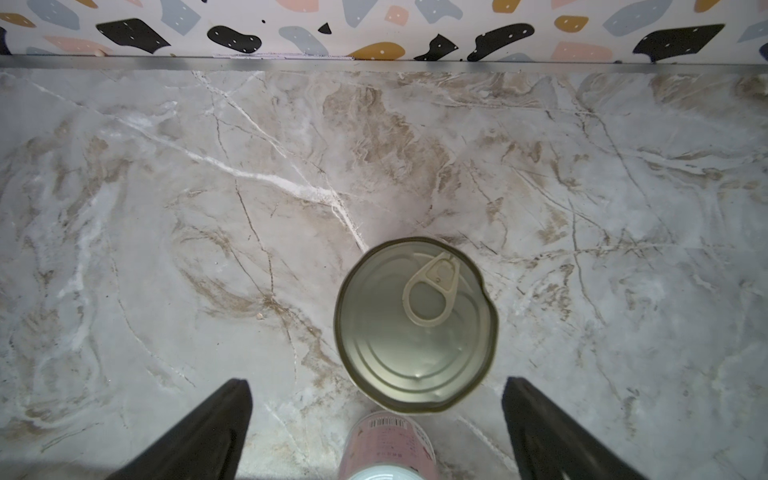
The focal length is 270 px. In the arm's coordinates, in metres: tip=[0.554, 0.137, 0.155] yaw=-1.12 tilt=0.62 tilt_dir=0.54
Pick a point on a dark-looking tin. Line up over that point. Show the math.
Dark-looking tin: pixel (414, 319)
Going straight down, the gripper lands at: (384, 368)
Error right in the picture ≈ 0.014 m
Error up in the picture ≈ 0.021 m
Picture right, in the arm's axes = (cos(yaw), sin(yaw)) = (cos(-1.12), sin(-1.12)) = (0.436, -0.900)
Picture up, in the arm's axes = (-sin(yaw), cos(yaw)) = (0.900, 0.436)
Move = error right * picture right + error up * picture up = 0.014 * (0.436, -0.900) + 0.021 * (0.900, 0.436) = (0.025, -0.003) m
Goal = tip + move = (0.554, 0.137) + (0.025, -0.003) = (0.579, 0.134) m
Length of the move = sqrt(0.025^2 + (-0.003)^2) = 0.025 m
Lined up already (within 0.02 m)? 0.025 >= 0.02, so no
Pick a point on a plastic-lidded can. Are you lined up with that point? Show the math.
Plastic-lidded can: pixel (388, 451)
Going straight down, the gripper lands at: (384, 368)
Error right in the picture ≈ 0.000 m
Error up in the picture ≈ -0.060 m
Picture right, in the arm's axes = (cos(yaw), sin(yaw)) = (cos(-1.12), sin(-1.12)) = (0.436, -0.900)
Picture up, in the arm's axes = (-sin(yaw), cos(yaw)) = (0.900, 0.436)
Move = error right * picture right + error up * picture up = 0.000 * (0.436, -0.900) + (-0.060) * (0.900, 0.436) = (-0.054, -0.026) m
Goal = tip + move = (0.554, 0.137) + (-0.054, -0.026) = (0.500, 0.111) m
Length of the move = sqrt((-0.054)^2 + (-0.026)^2) = 0.060 m
Lined up (within 0.02 m)? 0.060 >= 0.02, so no
